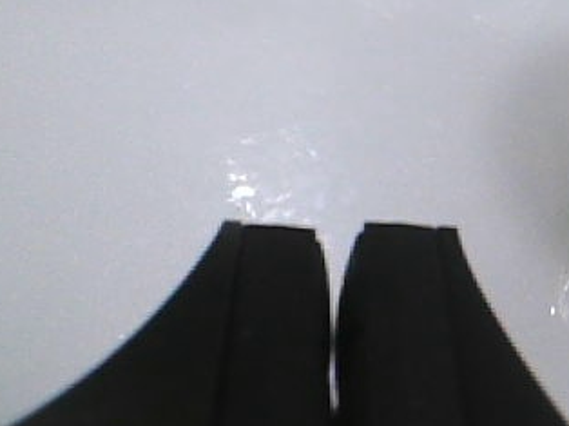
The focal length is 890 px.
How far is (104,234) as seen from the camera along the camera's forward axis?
1.660 ft

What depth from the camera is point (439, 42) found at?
23.04 inches

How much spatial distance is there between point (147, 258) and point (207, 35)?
174 mm

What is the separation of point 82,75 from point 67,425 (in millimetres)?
521

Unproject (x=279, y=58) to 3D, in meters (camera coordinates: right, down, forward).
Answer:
(-0.003, -0.101, 0.580)

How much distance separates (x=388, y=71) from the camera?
572mm

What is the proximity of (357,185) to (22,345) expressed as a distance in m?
0.197

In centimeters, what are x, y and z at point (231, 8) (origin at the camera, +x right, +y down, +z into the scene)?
(-3.8, -14.2, 60.9)

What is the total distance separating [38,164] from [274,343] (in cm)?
46.8

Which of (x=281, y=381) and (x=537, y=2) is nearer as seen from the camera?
(x=281, y=381)

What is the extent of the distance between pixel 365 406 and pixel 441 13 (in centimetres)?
54.9

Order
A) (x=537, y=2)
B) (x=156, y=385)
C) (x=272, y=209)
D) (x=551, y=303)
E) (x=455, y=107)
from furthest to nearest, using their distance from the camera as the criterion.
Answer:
1. (x=537, y=2)
2. (x=455, y=107)
3. (x=272, y=209)
4. (x=551, y=303)
5. (x=156, y=385)

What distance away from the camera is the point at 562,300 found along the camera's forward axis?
47.4 cm

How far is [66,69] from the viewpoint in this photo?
579mm

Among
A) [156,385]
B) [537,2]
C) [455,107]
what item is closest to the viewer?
[156,385]

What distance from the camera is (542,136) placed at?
53.7 cm

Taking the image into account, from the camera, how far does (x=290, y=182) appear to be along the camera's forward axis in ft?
1.717

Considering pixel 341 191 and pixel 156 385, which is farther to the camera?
pixel 341 191

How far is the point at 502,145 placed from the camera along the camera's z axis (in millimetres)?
534

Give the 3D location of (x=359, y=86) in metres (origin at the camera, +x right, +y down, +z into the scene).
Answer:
(0.048, -0.081, 0.565)

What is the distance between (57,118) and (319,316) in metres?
0.485

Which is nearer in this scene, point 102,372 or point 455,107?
point 102,372

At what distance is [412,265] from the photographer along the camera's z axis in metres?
0.106
